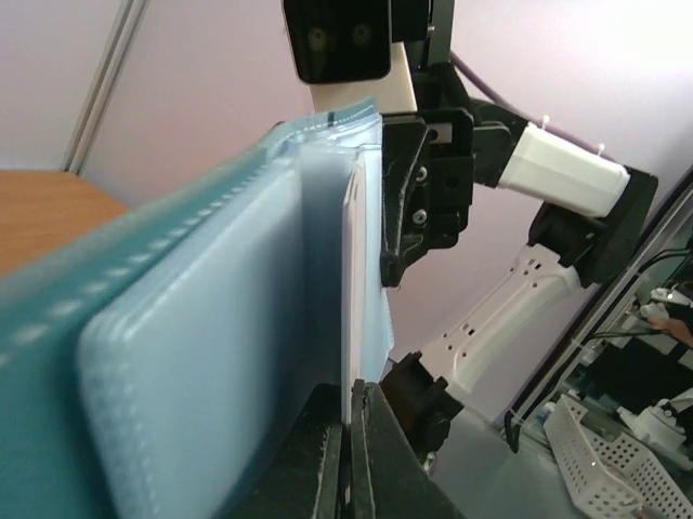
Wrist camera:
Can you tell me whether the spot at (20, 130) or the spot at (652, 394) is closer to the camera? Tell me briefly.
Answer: the spot at (20, 130)
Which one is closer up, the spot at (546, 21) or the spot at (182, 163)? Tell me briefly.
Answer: Going with the spot at (546, 21).
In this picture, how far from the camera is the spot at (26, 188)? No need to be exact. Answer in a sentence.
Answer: I'd say 69 cm.
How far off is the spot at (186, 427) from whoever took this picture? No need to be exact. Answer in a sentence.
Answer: That's 6 cm.
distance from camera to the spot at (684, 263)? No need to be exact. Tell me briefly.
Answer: Close to 67 cm.
